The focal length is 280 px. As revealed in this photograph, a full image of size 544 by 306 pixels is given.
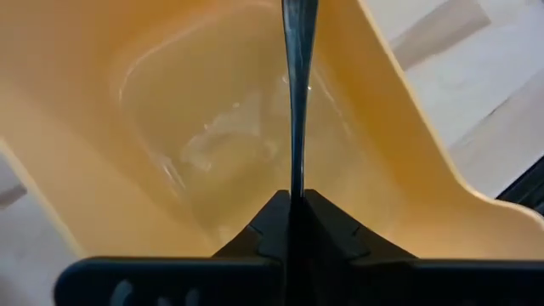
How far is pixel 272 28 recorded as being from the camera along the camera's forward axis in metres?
0.167

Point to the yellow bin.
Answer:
(101,170)

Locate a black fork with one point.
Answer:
(297, 93)

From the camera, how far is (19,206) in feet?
0.471

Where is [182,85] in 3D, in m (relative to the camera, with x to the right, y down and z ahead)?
(-0.053, -0.040, 0.158)

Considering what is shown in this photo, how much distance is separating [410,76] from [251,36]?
109 mm

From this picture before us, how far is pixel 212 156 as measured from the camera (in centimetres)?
16.1

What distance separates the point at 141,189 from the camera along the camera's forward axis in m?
0.146

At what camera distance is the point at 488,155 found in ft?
0.646

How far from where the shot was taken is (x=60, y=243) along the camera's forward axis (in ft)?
0.484

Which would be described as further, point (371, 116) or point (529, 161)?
point (529, 161)

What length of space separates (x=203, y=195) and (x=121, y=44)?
0.313 ft

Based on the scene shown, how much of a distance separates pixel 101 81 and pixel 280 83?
3.92 inches

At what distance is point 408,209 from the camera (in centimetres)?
18.2

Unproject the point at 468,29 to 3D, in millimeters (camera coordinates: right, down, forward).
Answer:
(138, -89, 193)

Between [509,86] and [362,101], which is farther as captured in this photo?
[509,86]

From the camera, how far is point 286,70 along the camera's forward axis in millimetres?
169

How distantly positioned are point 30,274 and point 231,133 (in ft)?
0.430

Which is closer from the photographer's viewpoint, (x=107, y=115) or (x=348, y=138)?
(x=107, y=115)
